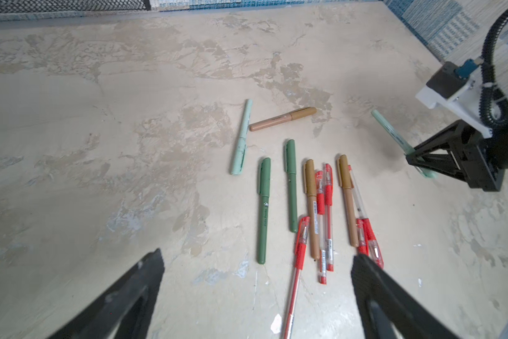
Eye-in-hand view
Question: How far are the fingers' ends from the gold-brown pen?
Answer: ~30.0 cm

